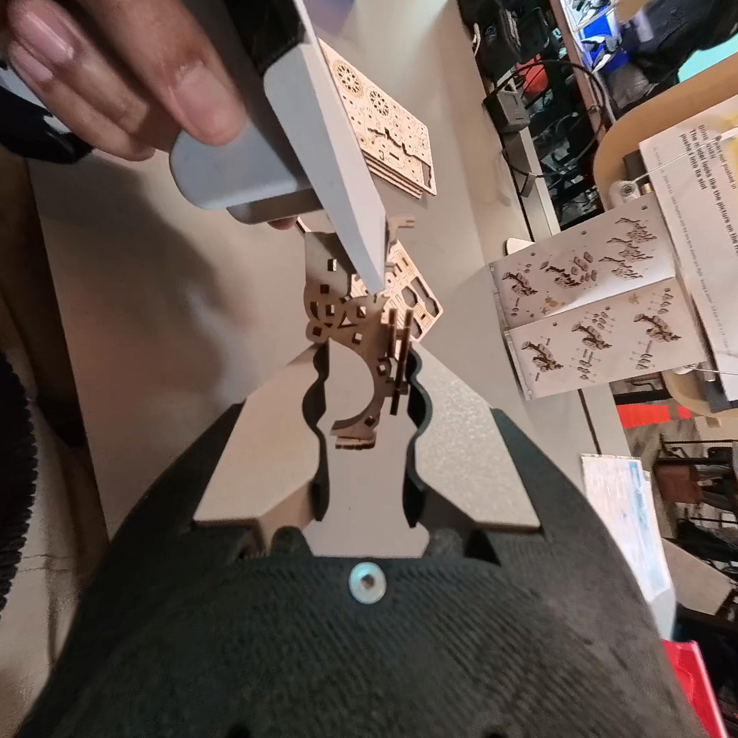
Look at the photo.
From where the picture was taken, the spot at (345, 381) is about twenty-two centimetres away.
From where the picture was taken, the spot at (723, 270) is about thirty centimetres away.
From where the picture was taken, the spot at (634, 447) is about three hundred nineteen centimetres away.
From where the picture was taken, the spot at (267, 211) is about twelve centimetres away.
From where the picture was taken, the spot at (311, 404) is about ten centimetres away.
From where the picture was taken, the spot at (391, 255) is about twenty-eight centimetres away.
